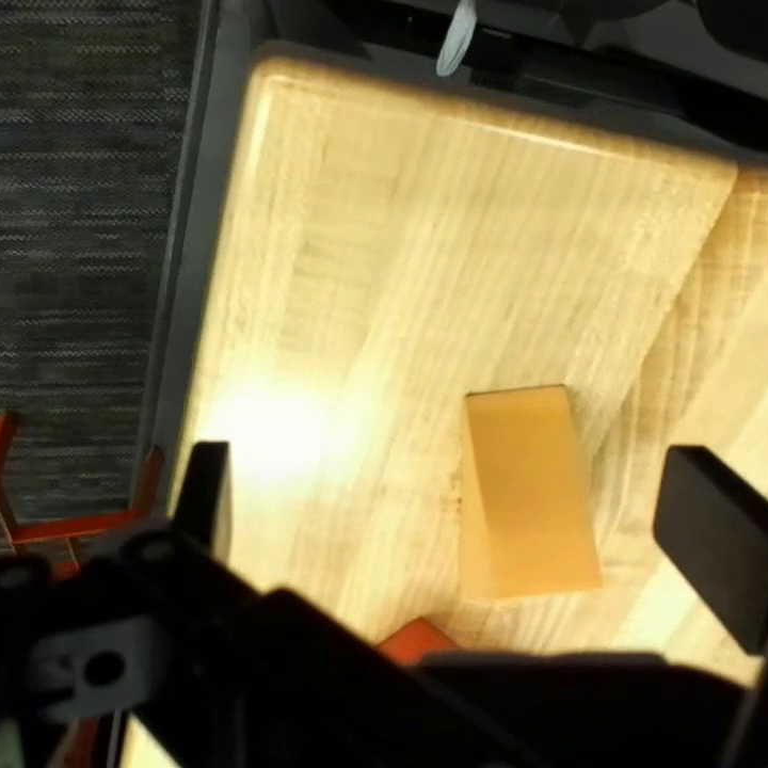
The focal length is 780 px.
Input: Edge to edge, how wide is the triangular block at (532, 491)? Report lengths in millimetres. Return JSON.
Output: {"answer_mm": 47}
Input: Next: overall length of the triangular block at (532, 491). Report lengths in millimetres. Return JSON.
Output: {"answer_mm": 73}
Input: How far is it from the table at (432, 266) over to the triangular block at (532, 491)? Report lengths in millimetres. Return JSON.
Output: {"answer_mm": 88}
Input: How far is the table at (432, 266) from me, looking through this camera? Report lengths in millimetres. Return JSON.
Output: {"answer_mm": 264}
